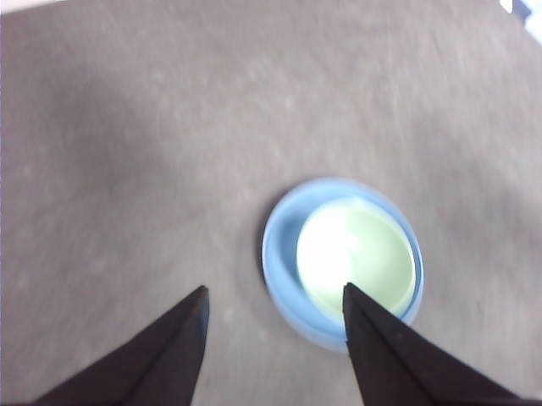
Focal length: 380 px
How much space is there between your fingertips and the bowl located at (x=356, y=255)?

37.5 centimetres

remaining TCP advance to the plate located at (x=279, y=255)?

30.1 centimetres

